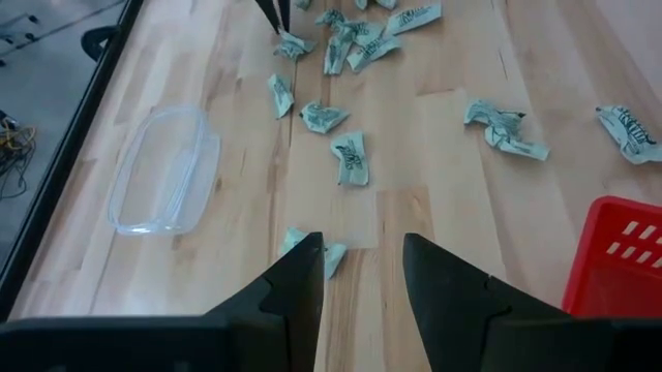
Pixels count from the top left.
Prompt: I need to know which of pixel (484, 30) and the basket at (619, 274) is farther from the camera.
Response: Pixel (484, 30).

